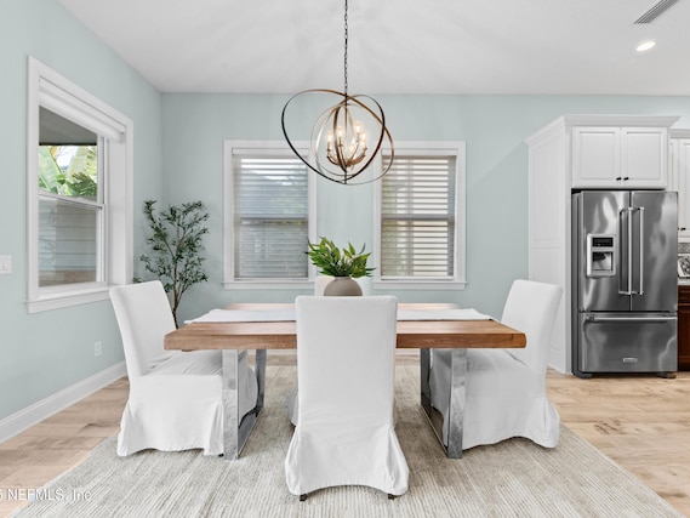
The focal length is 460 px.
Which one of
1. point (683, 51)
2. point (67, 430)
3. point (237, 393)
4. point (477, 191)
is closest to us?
point (237, 393)

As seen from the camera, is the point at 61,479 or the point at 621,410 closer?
the point at 61,479

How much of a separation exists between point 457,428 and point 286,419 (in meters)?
1.17

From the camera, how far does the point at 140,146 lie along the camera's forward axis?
4.49 m

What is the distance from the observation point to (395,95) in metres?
4.98

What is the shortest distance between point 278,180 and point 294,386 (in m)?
2.32

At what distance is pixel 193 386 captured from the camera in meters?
2.39

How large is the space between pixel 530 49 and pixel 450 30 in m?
0.81

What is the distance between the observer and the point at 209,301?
16.4 ft

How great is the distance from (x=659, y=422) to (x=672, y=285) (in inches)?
62.7

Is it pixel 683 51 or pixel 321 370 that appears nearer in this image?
pixel 321 370

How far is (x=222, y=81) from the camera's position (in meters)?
4.66

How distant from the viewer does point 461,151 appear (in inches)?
196

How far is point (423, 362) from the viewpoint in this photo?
10.5 ft

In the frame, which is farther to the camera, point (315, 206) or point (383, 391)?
point (315, 206)

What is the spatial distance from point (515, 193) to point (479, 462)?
10.9 ft

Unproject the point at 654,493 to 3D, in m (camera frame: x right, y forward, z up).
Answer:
(1.42, 2.10, -1.07)

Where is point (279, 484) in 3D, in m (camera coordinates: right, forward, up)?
(-0.31, 2.17, -1.06)

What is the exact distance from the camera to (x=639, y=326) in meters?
4.09

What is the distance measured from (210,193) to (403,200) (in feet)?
6.91

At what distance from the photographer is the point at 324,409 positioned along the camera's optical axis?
2051 mm

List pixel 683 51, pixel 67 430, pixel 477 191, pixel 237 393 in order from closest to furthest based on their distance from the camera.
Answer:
1. pixel 237 393
2. pixel 67 430
3. pixel 683 51
4. pixel 477 191

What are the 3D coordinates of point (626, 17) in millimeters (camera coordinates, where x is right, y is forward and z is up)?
(2061, 3359, 1768)
